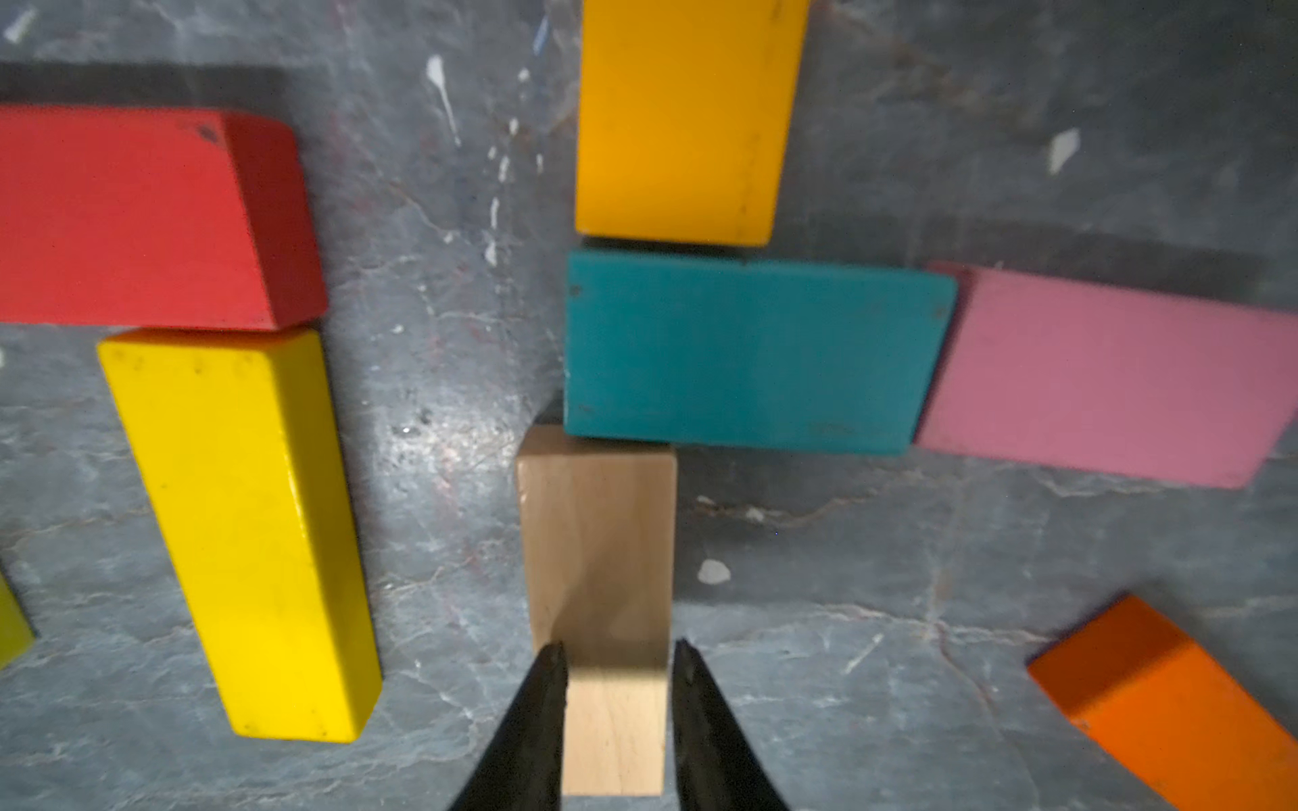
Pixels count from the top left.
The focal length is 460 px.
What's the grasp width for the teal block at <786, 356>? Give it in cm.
2.9 centimeters
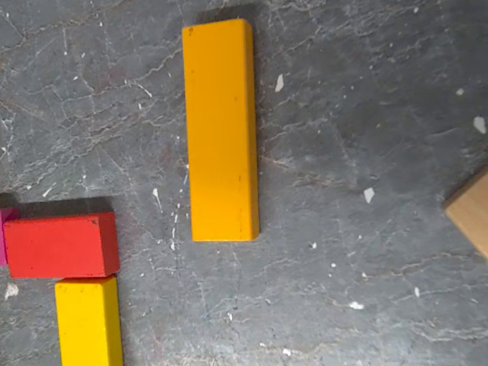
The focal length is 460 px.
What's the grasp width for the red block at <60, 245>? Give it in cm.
2.9 centimeters
